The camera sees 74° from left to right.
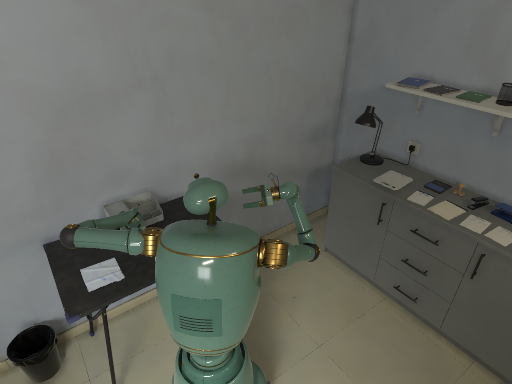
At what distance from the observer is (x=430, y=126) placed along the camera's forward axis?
7.273 feet

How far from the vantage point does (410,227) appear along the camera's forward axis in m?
2.048

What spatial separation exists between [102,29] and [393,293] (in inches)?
91.01

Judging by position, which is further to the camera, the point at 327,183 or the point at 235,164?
the point at 327,183

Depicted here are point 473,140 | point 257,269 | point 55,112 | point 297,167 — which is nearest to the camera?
point 257,269

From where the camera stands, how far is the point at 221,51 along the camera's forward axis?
6.364ft

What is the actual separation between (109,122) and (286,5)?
4.133 feet

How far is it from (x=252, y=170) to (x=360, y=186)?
0.764m

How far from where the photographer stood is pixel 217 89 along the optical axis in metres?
2.028

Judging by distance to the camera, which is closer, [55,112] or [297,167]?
[55,112]

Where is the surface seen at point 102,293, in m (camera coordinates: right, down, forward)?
(-0.680, 0.450, 1.507)

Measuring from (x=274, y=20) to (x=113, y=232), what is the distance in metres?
1.558

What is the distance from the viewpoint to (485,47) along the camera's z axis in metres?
1.837

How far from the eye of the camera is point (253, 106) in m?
2.244

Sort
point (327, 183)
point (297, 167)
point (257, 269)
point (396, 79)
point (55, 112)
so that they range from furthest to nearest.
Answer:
1. point (327, 183)
2. point (297, 167)
3. point (396, 79)
4. point (55, 112)
5. point (257, 269)

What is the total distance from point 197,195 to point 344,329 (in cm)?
154.1

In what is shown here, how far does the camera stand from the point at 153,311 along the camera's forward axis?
2313 mm

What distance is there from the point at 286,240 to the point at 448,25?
1895 mm

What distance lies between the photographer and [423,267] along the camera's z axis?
2.063 m

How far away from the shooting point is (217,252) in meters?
1.126

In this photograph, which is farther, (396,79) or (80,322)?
(396,79)

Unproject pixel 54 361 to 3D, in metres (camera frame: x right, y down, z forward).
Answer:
(-1.126, 0.948, 1.902)

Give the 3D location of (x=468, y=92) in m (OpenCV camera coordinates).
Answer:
(1.196, -0.560, 1.915)
